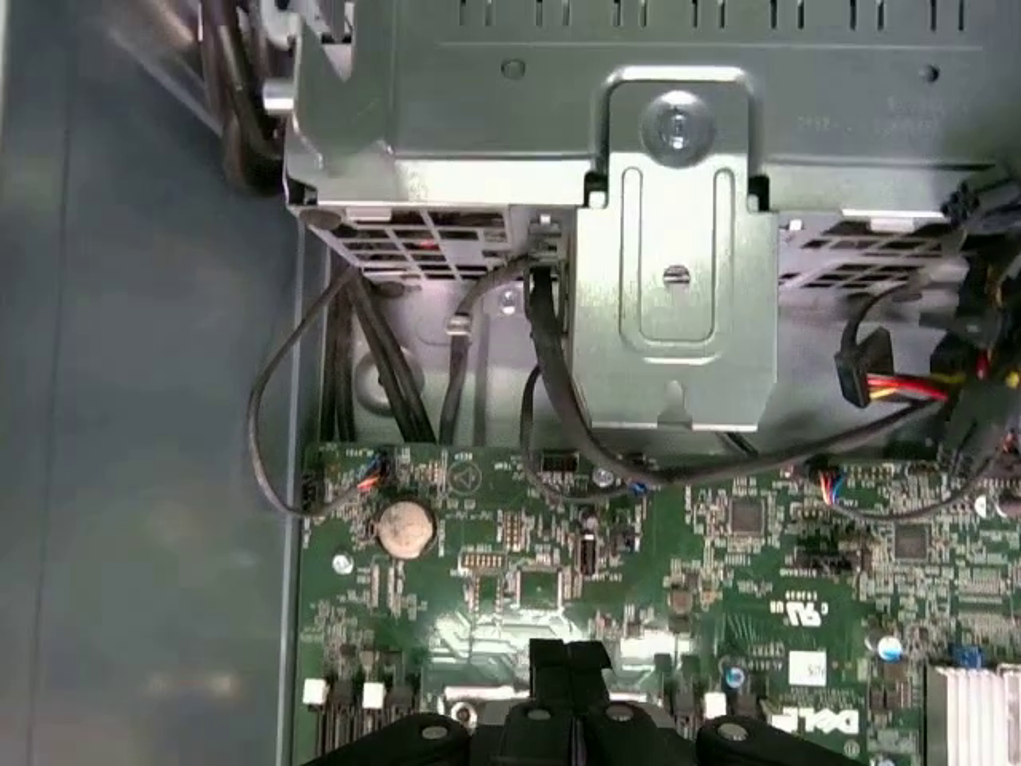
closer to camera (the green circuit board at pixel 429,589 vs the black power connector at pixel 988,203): the black power connector
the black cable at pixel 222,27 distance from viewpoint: 13.3 cm
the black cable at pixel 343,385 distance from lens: 24.9 cm
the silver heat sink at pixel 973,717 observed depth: 21.2 cm
